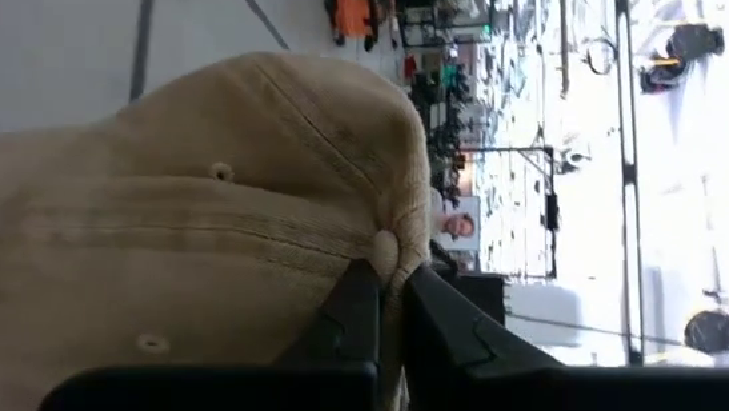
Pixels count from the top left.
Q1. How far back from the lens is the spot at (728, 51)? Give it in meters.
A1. approx. 3.248 m

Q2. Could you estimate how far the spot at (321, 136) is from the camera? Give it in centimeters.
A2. approx. 11.3 cm

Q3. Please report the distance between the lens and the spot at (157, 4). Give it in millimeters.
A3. approx. 1789 mm

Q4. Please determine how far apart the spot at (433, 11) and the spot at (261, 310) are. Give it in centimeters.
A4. approx. 643.9 cm

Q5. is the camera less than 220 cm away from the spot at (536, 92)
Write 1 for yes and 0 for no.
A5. 0

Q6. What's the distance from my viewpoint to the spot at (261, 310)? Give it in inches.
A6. approx. 4.2 in

